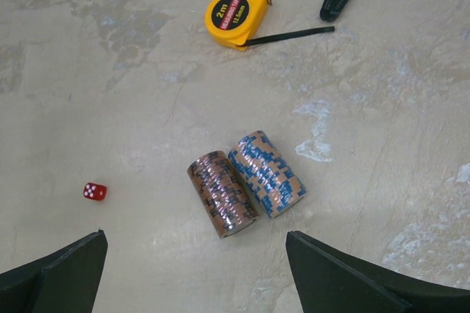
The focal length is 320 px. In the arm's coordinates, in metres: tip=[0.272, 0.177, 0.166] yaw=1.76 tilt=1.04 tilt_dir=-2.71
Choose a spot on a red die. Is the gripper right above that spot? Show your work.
Red die: pixel (96, 190)
Where the gripper would land: (262, 239)
Error right in the picture ~ -0.171 m
Error up in the picture ~ 0.053 m
Picture right, in the arm's axes = (cos(yaw), sin(yaw)) = (cos(1.76), sin(1.76)) = (-0.188, 0.982)
Picture up, in the arm's axes = (-sin(yaw), cos(yaw)) = (-0.982, -0.188)
Move = error right * picture right + error up * picture up = -0.171 * (-0.188, 0.982) + 0.053 * (-0.982, -0.188) = (-0.020, -0.178) m
Target = tip + move = (0.272, 0.177) + (-0.020, -0.178) = (0.252, -0.001) m
Length of the move = sqrt((-0.020)**2 + (-0.178)**2) = 0.179 m
Lined up (within 0.02 m)? 0.179 >= 0.02, so no
